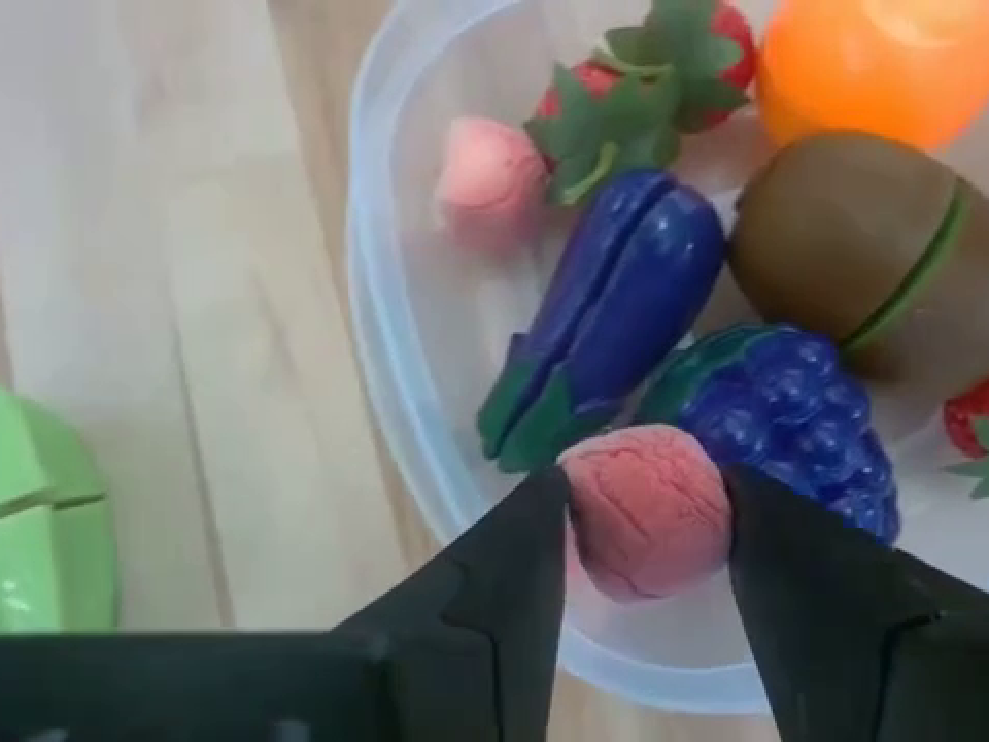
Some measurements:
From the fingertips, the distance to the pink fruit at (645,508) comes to 13mm.
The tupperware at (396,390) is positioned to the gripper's left.
